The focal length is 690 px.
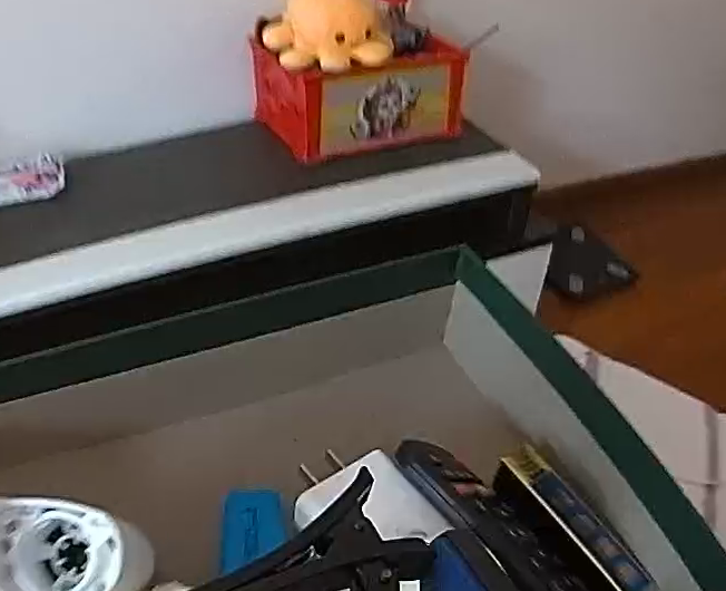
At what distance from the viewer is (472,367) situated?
313 millimetres

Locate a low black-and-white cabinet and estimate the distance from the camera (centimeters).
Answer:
(168, 249), 90.4 centimeters

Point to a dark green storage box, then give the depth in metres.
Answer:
(591, 394), 0.246 metres

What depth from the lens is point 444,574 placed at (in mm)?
107

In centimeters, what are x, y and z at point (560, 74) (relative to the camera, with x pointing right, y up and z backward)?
(52.1, 54.0, -161.3)

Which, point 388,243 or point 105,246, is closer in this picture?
point 105,246

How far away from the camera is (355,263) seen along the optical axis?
1070mm

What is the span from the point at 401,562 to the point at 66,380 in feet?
0.571

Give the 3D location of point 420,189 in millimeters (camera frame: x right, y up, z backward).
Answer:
(95, 166, -1079)

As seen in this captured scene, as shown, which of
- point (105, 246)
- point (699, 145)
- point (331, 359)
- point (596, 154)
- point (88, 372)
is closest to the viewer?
point (88, 372)

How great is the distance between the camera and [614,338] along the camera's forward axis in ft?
4.861

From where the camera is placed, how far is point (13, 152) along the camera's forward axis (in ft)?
3.431

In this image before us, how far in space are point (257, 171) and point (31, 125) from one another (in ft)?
1.295

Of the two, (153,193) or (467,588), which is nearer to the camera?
(467,588)

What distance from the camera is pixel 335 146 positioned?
1.124 m

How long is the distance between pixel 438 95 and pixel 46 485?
1054mm

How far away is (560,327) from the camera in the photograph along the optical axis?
1.489m

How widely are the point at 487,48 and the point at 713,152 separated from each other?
124.9 centimetres

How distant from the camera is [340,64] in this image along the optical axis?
1.032m
